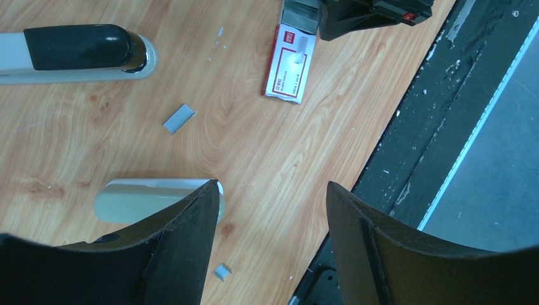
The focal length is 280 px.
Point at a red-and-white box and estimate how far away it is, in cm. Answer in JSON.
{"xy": [294, 42], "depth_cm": 26.0}
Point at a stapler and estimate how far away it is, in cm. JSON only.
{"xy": [84, 52], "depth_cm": 17.6}
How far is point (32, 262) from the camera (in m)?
0.038
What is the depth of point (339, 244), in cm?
11.6
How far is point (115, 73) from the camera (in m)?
0.229
